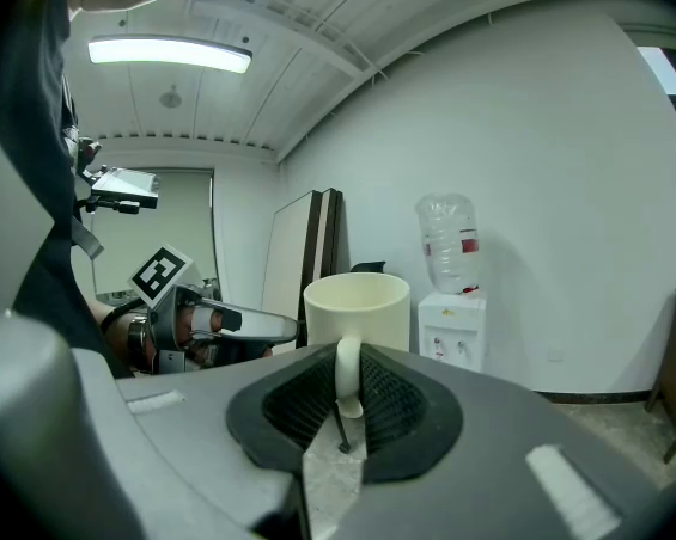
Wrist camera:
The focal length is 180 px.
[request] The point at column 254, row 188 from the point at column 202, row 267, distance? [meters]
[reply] 1.28 metres
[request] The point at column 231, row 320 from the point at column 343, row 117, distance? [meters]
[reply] 2.13 metres
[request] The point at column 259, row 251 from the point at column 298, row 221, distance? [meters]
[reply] 1.04 metres
